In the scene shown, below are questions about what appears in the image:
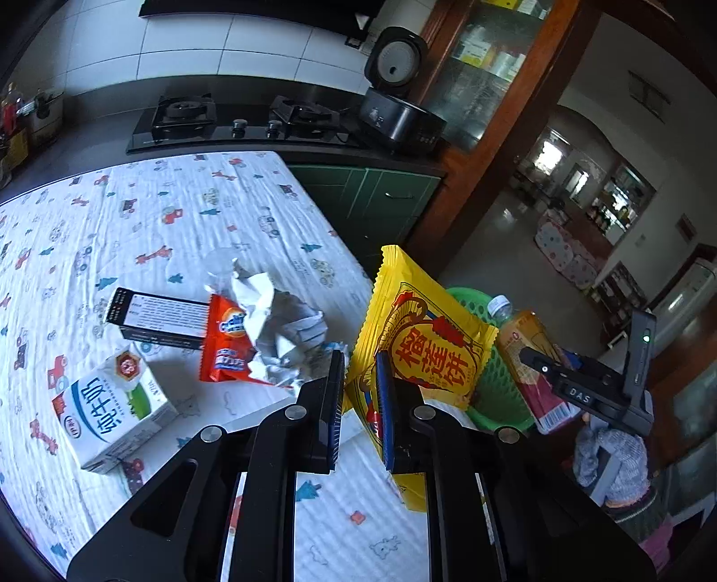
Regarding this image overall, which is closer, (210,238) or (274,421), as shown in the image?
(274,421)

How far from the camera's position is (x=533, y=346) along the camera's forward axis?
252 millimetres

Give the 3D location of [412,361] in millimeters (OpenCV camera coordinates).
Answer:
(26, 36, 134)

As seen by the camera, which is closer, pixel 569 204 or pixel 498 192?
pixel 498 192

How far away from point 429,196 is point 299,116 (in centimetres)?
61.1

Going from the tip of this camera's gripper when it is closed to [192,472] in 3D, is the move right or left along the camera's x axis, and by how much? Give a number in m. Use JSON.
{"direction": "left", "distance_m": 0.044}

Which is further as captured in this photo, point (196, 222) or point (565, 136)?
point (565, 136)

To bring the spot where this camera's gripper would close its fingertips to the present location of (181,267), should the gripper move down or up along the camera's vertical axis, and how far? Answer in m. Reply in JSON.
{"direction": "up", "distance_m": 0.060}

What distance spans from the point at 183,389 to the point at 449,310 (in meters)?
0.227

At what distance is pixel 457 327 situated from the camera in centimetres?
15.3

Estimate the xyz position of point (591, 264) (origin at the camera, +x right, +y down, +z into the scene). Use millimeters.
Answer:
(3249, -344, 2886)

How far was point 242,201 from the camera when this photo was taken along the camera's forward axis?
1.310 feet

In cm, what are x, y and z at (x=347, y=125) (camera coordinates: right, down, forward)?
(-5.5, -65.7, 96.9)

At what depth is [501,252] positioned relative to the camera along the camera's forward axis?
258.9 centimetres

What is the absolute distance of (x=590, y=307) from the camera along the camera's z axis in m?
2.908

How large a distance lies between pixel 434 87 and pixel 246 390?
135.9 centimetres

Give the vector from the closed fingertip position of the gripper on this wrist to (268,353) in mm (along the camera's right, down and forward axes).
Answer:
(-71, 14, 69)

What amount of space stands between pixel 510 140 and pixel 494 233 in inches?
88.71

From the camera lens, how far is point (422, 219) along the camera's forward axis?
1217 millimetres

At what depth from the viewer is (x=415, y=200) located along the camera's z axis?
1065mm

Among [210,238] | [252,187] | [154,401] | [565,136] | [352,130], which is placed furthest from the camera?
[565,136]

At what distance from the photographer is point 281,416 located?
0.239ft

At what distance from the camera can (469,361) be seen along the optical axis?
0.158 metres

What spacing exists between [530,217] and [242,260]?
17.087 ft

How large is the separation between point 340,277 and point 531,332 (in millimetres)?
246

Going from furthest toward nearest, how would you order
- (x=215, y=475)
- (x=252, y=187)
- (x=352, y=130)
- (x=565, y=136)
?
(x=565, y=136) > (x=352, y=130) > (x=252, y=187) > (x=215, y=475)

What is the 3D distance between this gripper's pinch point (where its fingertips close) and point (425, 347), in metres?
0.035
